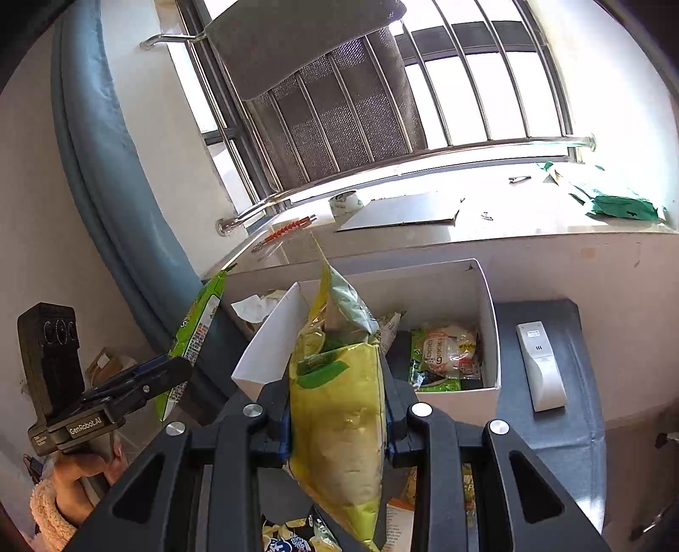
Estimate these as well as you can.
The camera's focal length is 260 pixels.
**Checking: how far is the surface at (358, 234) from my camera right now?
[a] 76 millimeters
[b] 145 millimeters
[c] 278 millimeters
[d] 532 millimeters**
d

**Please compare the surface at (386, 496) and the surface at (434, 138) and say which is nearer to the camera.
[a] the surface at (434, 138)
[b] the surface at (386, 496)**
b

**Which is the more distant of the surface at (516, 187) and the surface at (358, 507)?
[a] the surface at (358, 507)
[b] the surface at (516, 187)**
b

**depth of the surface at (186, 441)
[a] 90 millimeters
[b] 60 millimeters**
b

